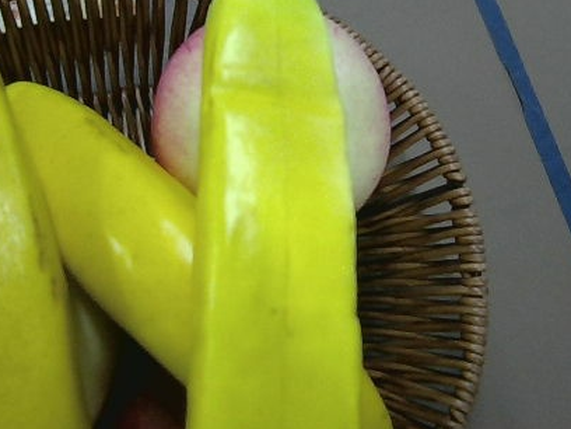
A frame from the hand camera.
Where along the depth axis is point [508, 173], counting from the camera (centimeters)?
About 29.0 centimeters.

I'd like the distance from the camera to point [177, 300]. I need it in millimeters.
Its depth is about 161 millimeters.

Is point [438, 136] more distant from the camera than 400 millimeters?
nope

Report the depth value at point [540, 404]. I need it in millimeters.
That's 274 millimeters.

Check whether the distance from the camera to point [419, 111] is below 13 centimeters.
nope

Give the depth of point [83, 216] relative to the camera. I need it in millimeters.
Roughly 170 millimeters.

